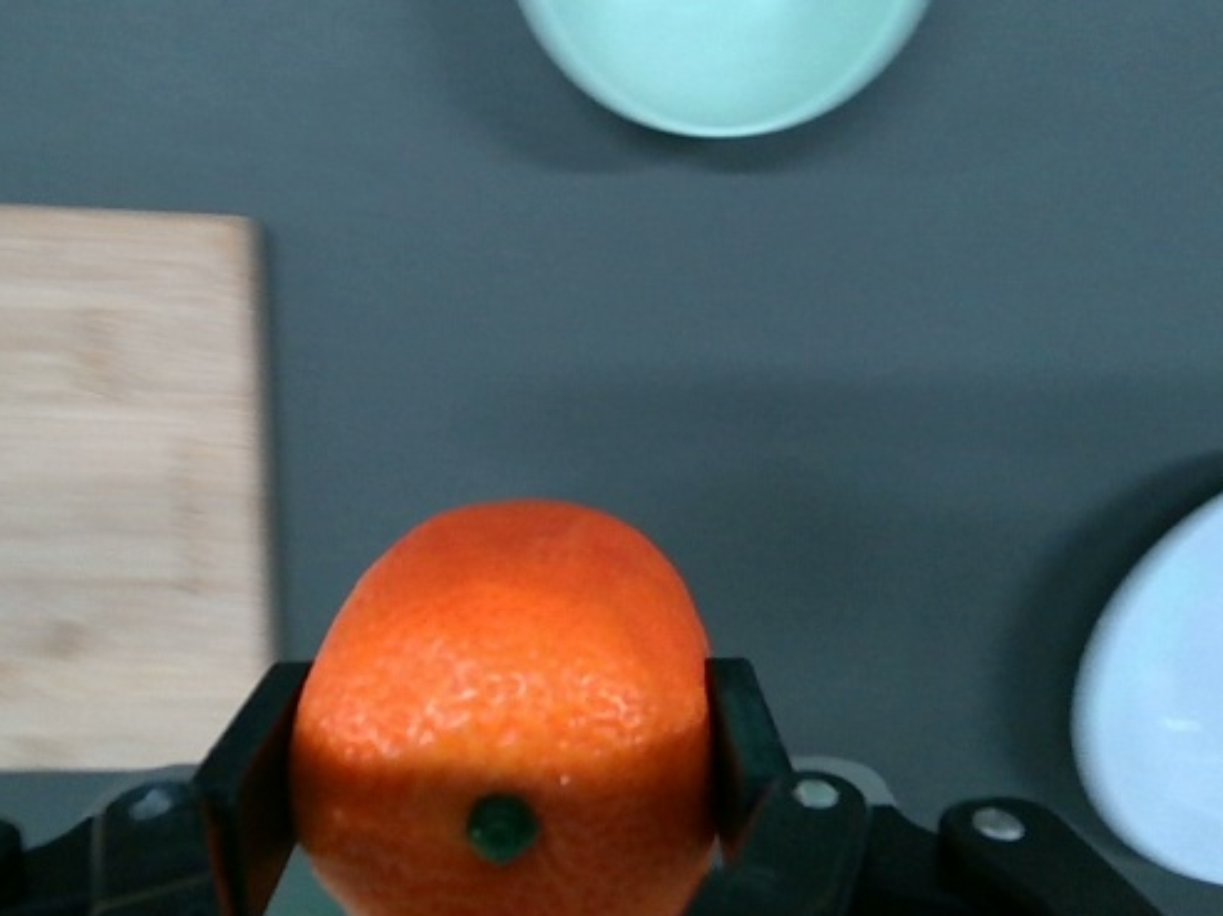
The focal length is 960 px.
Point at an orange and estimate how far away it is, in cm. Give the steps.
Location: (502, 743)
Edges: (296, 733), (708, 733)
Span in pixels = 708 - 296 = 412 px
Actual span ≈ 5.9 cm
Distance = focal length × actual span / span in pixels = 960 × 5.9 / 412 = 13.7 cm
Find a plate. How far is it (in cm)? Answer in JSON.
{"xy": [1219, 673], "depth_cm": 43.0}
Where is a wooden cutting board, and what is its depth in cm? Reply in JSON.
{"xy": [23, 462], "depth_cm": 36.9}
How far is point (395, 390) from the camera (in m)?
0.386
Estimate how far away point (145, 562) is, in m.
0.383
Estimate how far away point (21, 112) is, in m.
0.349
